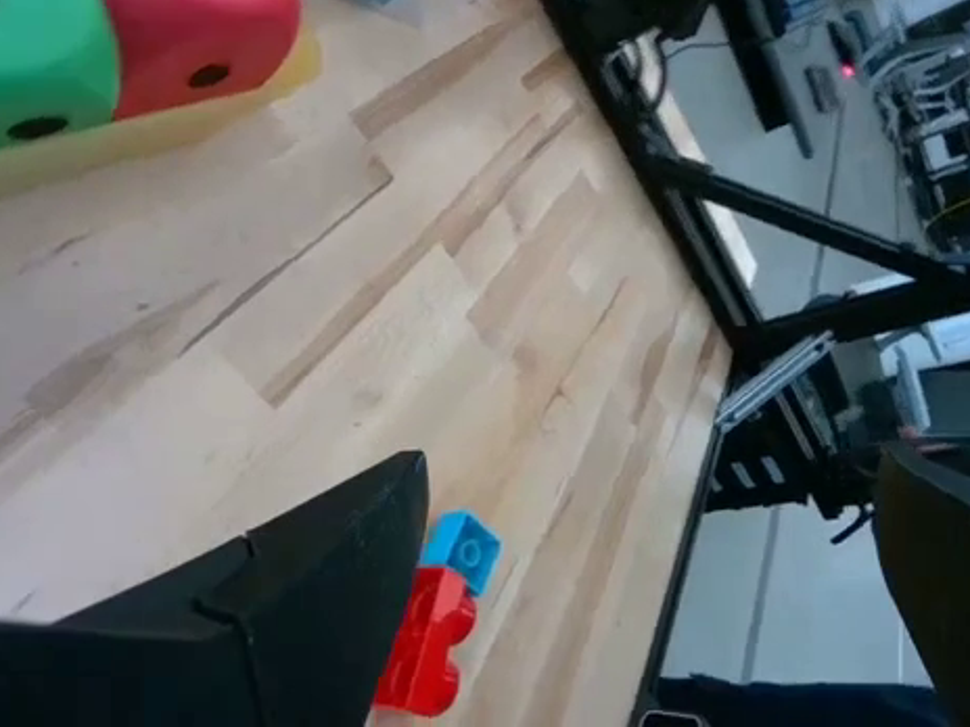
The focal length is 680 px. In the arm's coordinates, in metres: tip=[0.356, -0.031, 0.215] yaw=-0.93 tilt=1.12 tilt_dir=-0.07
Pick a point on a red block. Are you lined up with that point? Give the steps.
Red block: at (205, 26)
Spot straight below the gripper: (98, 565)
Error right in the picture ≈ -0.039 m (measured parallel to the ground, though from here the point appears right of the landing spot)
Error up in the picture ≈ 0.165 m
Picture right, in the arm's axes = (cos(yaw), sin(yaw)) = (cos(-0.93), sin(-0.93)) = (0.598, -0.802)
Picture up, in the arm's axes = (-sin(yaw), cos(yaw)) = (0.802, 0.598)
Move = error right × picture right + error up × picture up = -0.039 × (0.598, -0.802) + 0.165 × (0.802, 0.598) = (0.109, 0.130) m
Target = tip + move = (0.356, -0.031) + (0.109, 0.130) = (0.465, 0.099) m
Distance to move = √(0.109² + 0.130²) = 0.170 m
Lined up (within 0.02 m)? 0.170 ≥ 0.02, so no
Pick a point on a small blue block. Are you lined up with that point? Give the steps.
Small blue block: at (465, 546)
Spot straight below the gripper: (98, 565)
Error right in the picture ≈ 0.155 m
Error up in the picture ≈ 0.020 m
Picture right, in the arm's axes = (cos(yaw), sin(yaw)) = (cos(-0.93), sin(-0.93)) = (0.598, -0.802)
Picture up, in the arm's axes = (-sin(yaw), cos(yaw)) = (0.802, 0.598)
Move = error right × picture right + error up × picture up = 0.155 × (0.598, -0.802) + 0.020 × (0.802, 0.598) = (0.109, -0.112) m
Target = tip + move = (0.356, -0.031) + (0.109, -0.112) = (0.465, -0.143) m
Distance to move = √(0.109² + (-0.112)²) = 0.156 m
Lined up (within 0.02 m)? 0.156 ≥ 0.02, so no
